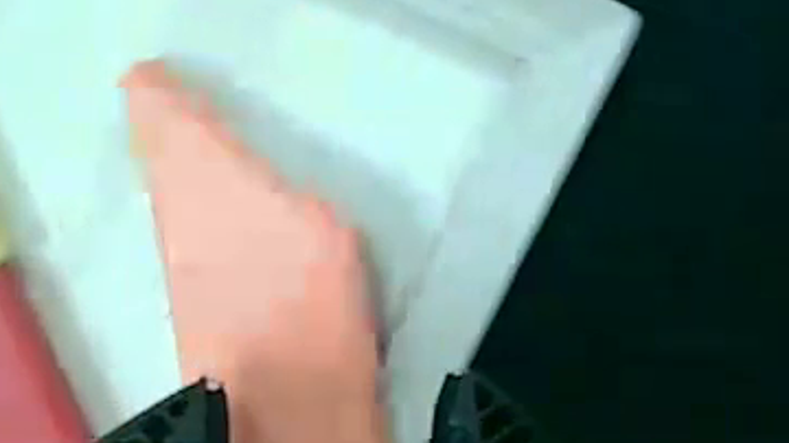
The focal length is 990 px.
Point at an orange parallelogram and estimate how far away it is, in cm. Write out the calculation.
Position in the image: (261, 288)
Edge pixels: (177, 345), (378, 301)
Apparent size = sqrt((378 - 177)^2 + (345 - 301)^2) = 206 px
Real size ≈ 2.9 cm
Distance from the camera = focal length * real size / apparent size = 990 * 2.9 / 206 = 13.9 cm
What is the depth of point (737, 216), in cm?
13.8
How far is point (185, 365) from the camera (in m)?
0.14
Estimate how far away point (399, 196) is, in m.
0.14
